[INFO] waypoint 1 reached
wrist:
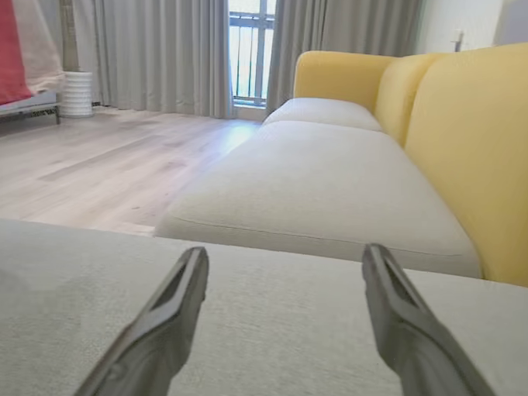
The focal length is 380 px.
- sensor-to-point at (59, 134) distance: 269 cm.
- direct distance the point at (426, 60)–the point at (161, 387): 177 cm.
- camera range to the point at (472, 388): 6 cm.
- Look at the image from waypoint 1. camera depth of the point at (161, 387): 7 cm.
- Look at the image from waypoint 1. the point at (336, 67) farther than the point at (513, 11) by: 125 cm.
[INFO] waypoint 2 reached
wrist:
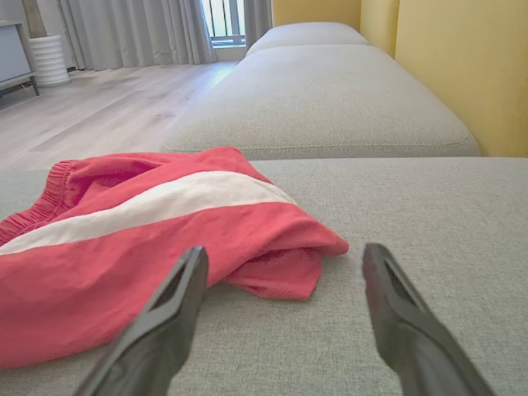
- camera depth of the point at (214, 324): 22 cm.
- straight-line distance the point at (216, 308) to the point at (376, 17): 198 cm.
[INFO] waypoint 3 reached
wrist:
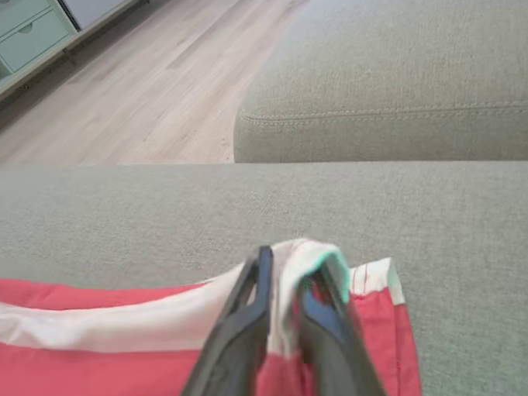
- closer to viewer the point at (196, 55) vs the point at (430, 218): The point at (430, 218).
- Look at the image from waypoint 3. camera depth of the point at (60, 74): 235 cm.
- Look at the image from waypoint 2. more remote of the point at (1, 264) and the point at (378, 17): The point at (378, 17).
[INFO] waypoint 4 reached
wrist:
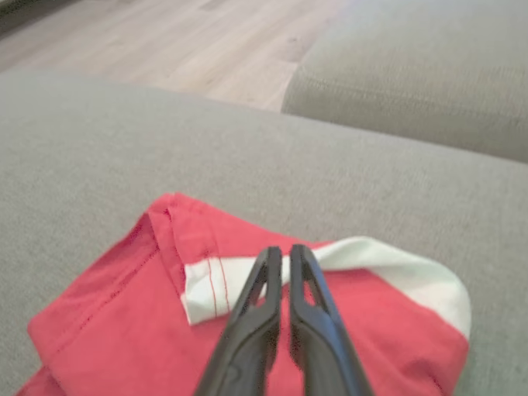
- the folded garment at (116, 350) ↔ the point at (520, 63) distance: 48 cm.
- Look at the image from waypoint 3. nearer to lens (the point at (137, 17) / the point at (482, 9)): The point at (482, 9).
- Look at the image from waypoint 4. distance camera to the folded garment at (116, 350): 15 cm.
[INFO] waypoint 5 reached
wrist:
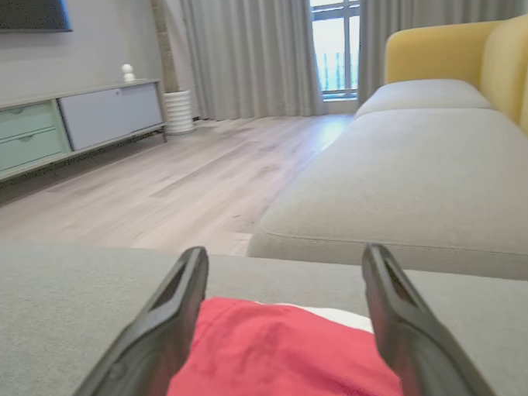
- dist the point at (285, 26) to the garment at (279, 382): 389 cm.
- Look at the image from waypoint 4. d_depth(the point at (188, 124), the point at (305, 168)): 8 cm.
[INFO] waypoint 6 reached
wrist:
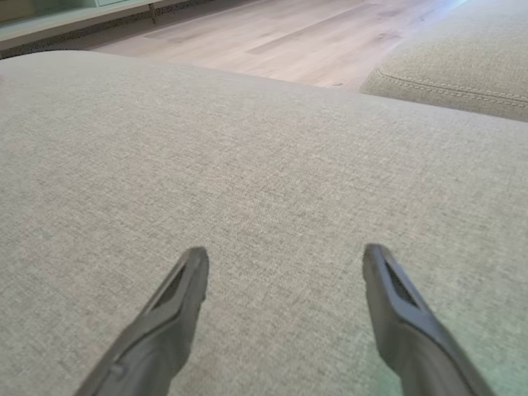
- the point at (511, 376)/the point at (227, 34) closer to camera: The point at (511, 376).
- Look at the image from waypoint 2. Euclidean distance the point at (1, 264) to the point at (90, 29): 417 cm.
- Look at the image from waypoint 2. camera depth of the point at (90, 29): 375 cm.
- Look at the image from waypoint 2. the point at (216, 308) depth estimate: 23 cm.
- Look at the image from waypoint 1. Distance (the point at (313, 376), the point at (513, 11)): 173 cm.
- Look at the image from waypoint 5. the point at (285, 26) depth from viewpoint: 370 cm.
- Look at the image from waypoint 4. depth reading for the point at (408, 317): 16 cm.
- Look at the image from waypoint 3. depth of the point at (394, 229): 21 cm.
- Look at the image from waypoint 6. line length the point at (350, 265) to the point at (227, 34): 216 cm.
